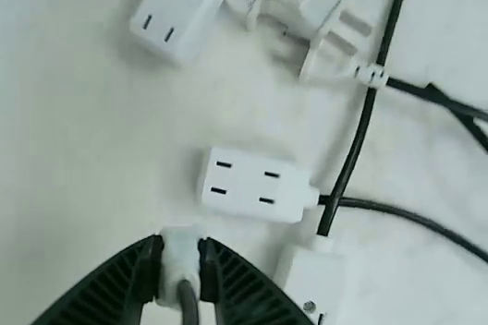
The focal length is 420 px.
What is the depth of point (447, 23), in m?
0.21
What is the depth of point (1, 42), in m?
0.20
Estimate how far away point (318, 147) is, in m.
0.20
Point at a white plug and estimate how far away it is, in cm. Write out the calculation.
Location: (310, 273)
Endpoints: (288, 245), (340, 300)
Size in the image = sqrt((340 - 288)^2 + (300 - 245)^2) = 76 px
Actual size ≈ 3.5 cm
Distance = focal length * actual size / size in the image = 420 * 3.5 / 76 = 19.3 cm
